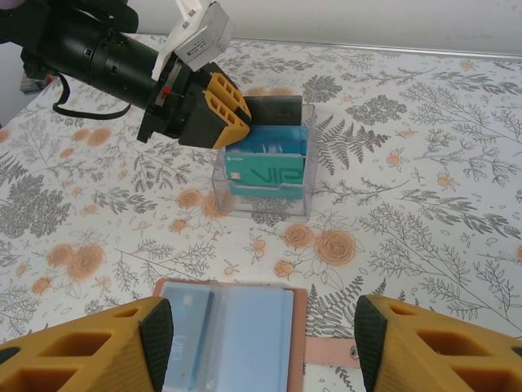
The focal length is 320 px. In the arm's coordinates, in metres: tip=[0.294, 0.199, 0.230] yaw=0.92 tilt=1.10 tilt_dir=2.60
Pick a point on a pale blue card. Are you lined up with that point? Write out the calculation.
Pale blue card: at (181, 328)
Spot straight below the gripper: (319, 386)
Gap right in the picture ≈ -0.124 m
Gap up in the picture ≈ 0.050 m
Picture right, in the arm's axes = (cos(yaw), sin(yaw)) = (cos(0.92), sin(0.92)) = (0.606, 0.796)
Picture up, in the arm's axes = (-sin(yaw), cos(yaw)) = (-0.796, 0.606)
Move = gap right × picture right + gap up × picture up = -0.124 × (0.606, 0.796) + 0.050 × (-0.796, 0.606) = (-0.115, -0.068) m
New position = tip + move = (0.294, 0.199) + (-0.115, -0.068) = (0.179, 0.131) m
Distance to move = √((-0.115)² + (-0.068)²) = 0.134 m
Lined up (within 0.02 m)? 0.134 ≥ 0.02, so no
